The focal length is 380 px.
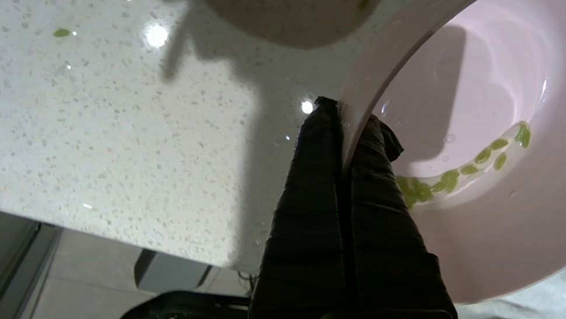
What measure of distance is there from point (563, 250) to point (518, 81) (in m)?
0.076

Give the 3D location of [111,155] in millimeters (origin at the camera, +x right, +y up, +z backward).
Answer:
(-119, 3, -270)

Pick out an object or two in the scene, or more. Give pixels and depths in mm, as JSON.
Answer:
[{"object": "bowl", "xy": [538, 212], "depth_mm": 170}]

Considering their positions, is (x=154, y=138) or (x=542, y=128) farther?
(x=154, y=138)

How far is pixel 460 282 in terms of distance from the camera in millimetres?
169

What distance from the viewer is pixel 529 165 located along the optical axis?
0.174 meters

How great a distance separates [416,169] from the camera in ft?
0.605

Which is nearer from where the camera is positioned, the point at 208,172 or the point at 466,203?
the point at 466,203

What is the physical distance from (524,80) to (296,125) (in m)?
0.156

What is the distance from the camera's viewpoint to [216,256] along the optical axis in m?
0.338

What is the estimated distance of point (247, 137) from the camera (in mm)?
283

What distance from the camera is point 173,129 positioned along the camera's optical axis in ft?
0.878

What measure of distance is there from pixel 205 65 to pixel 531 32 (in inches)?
7.13

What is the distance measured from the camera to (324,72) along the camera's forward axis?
26.8 cm

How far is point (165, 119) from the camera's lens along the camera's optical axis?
0.861 ft

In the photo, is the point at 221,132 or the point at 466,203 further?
the point at 221,132

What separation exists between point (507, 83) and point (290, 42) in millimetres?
137

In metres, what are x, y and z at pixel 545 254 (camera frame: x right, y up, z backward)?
(0.115, -0.042, -0.164)
